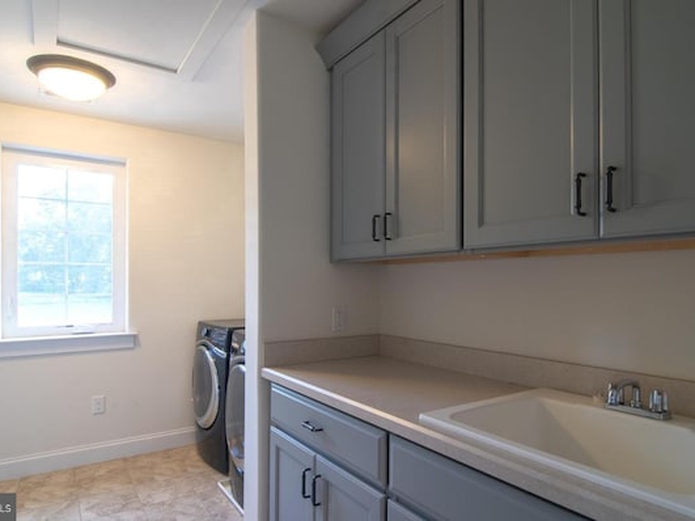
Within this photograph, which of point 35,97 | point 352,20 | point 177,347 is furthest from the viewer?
point 177,347

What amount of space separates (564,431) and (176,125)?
3.09 m

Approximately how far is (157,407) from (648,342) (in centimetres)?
316

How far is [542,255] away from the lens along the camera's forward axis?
4.99ft

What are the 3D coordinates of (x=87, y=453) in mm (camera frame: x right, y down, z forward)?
(-1749, 1297, 3072)

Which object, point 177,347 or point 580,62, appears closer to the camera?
point 580,62

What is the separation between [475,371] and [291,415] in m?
0.71

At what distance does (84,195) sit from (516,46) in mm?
3019

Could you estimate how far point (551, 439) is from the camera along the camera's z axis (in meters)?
1.31

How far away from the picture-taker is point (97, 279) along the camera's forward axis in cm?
323

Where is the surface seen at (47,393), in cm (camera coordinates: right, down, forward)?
(-195, 86, 297)

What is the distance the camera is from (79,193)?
3.18 metres

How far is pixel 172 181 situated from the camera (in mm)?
3436

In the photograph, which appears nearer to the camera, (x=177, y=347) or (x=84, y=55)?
(x=84, y=55)

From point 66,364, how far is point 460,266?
2.69 metres

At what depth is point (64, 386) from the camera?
3.03 meters

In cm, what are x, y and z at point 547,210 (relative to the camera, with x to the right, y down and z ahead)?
(52, -13, 117)

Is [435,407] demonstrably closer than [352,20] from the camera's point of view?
Yes

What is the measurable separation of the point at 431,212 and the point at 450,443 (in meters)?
0.76

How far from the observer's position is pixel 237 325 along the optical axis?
3.03 m

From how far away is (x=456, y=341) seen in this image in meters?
1.83

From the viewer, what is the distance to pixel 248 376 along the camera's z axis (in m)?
2.00

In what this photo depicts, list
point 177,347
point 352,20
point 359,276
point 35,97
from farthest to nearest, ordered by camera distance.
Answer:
point 177,347
point 35,97
point 359,276
point 352,20
